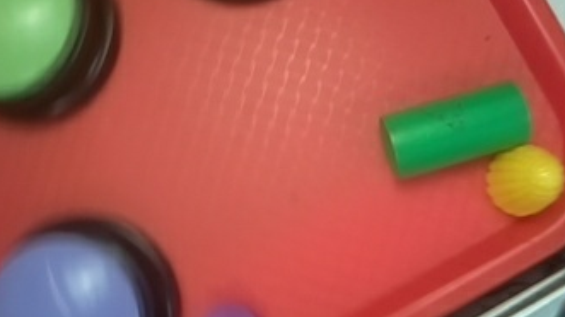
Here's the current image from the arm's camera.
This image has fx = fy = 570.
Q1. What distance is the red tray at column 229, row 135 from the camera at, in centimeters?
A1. 27.3 centimeters.

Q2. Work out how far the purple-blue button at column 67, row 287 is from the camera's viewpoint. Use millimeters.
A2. 241 millimeters.

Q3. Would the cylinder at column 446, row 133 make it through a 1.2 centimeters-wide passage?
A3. Nope.

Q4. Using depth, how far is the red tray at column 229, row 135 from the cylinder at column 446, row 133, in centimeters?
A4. 10.4 centimeters.

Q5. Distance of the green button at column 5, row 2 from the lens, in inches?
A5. 9.9 inches.

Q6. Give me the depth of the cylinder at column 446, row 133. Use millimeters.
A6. 247 millimeters.

